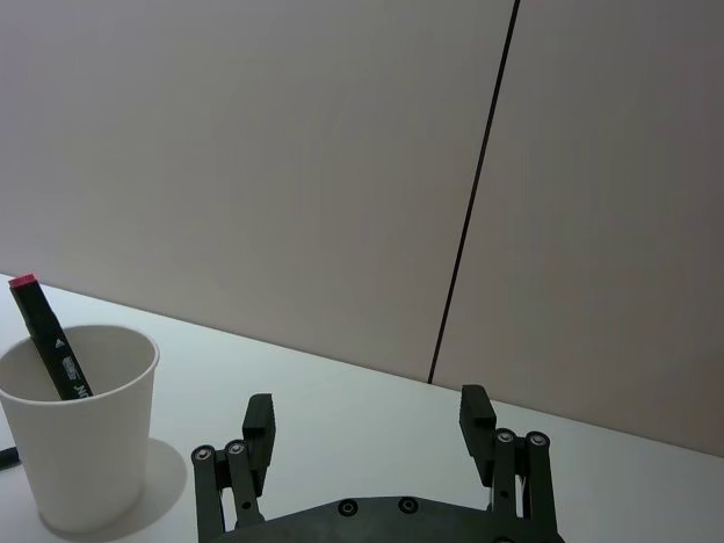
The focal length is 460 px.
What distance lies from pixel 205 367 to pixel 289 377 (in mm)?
86

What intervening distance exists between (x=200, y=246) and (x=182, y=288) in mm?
62

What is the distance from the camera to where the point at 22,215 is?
1.808ft

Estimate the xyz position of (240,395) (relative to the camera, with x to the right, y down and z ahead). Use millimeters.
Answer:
(-116, 118, 435)

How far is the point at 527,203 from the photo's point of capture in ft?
1.356

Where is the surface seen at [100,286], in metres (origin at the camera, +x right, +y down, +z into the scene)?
(-0.327, 0.018, 0.564)

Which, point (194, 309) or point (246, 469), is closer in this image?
point (246, 469)

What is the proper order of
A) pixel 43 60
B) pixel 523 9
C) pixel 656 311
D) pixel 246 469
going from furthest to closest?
pixel 43 60
pixel 656 311
pixel 523 9
pixel 246 469

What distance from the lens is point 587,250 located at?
415mm

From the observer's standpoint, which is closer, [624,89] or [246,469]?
[246,469]

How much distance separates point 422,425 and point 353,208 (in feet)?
0.720

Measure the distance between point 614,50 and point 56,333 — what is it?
449mm

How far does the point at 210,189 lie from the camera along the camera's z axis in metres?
0.483

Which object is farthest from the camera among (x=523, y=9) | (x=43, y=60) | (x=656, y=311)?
(x=43, y=60)

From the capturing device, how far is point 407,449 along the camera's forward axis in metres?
0.400

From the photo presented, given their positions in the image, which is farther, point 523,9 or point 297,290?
point 297,290

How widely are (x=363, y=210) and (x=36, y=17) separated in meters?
0.387

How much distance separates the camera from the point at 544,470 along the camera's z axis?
0.127 meters

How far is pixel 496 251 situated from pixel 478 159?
3.47 inches

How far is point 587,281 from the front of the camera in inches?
16.72

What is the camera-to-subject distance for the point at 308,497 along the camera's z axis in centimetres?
33.9

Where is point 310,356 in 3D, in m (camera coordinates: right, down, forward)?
(-0.058, 0.096, 0.513)

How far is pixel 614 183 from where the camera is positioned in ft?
1.277
